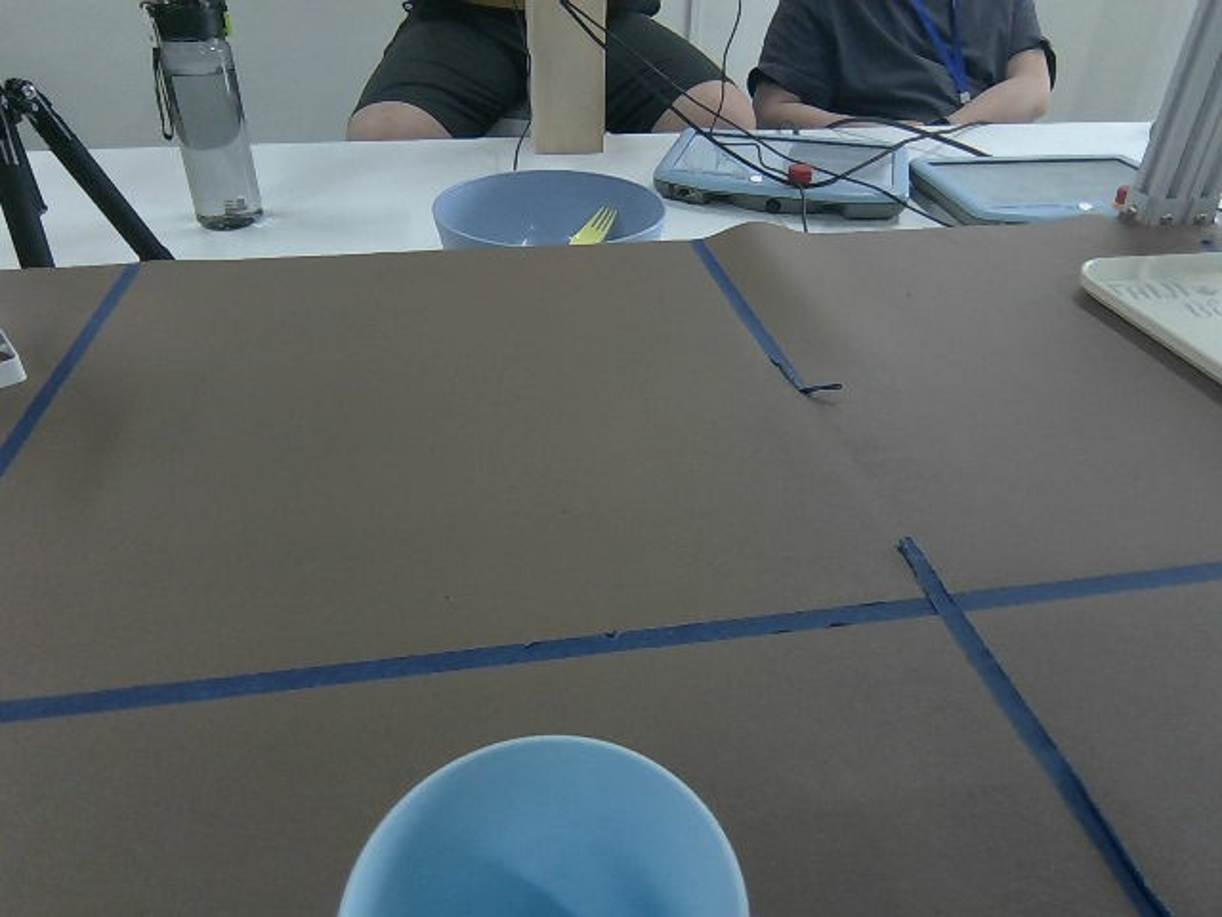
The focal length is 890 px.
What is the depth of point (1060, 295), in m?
0.608
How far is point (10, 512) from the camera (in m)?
0.391
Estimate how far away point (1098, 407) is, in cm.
48.9
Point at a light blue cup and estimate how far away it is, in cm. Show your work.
Pixel: (524, 797)
Endpoints: (379, 826), (718, 826)
Apparent size = 718 - 379 = 339 px
Physical size ≈ 7.7 cm
Depth = focal length * physical size / apparent size = 890 * 7.7 / 339 = 20.2 cm
